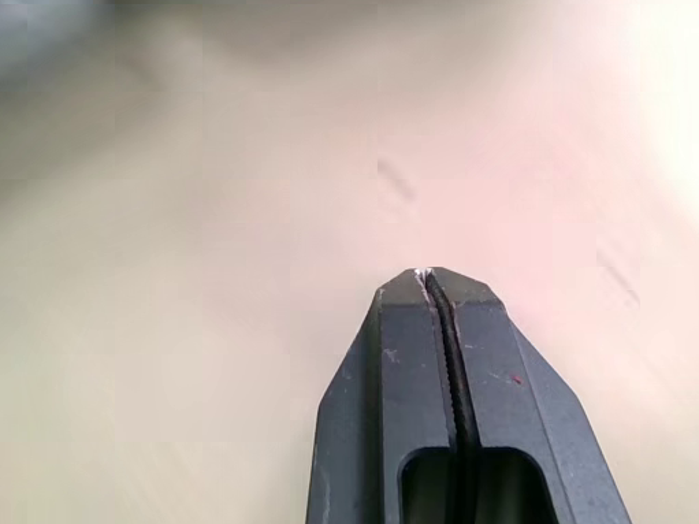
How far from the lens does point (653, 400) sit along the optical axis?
107 millimetres

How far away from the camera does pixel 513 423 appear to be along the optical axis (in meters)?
0.060

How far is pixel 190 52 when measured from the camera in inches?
4.40

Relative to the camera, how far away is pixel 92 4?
0.100m

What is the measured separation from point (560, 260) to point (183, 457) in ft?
0.277

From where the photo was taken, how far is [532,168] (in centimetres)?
11.6

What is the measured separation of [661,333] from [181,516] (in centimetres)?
10.2

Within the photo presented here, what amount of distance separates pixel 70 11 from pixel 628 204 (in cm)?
11.7

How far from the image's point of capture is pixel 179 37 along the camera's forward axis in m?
0.112

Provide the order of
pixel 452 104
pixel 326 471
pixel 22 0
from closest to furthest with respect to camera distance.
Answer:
1. pixel 326 471
2. pixel 22 0
3. pixel 452 104

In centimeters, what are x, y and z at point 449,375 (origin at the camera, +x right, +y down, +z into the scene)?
(1.3, 1.4, 6.7)

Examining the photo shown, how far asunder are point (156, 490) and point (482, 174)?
0.089 meters

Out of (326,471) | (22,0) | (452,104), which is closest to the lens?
(326,471)

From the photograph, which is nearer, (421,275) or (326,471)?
(326,471)

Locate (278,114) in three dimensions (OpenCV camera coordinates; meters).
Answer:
(-0.015, -0.031, 0.113)

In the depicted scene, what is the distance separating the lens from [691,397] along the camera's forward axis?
10.7 cm

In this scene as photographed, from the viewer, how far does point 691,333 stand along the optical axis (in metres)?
0.110

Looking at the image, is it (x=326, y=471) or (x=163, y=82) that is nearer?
(x=326, y=471)

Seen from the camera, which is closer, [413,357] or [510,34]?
[413,357]

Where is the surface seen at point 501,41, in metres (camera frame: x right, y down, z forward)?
(0.035, -0.050, 0.118)

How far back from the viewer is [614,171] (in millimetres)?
116

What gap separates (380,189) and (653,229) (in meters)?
0.061

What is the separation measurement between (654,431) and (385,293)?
6.8cm
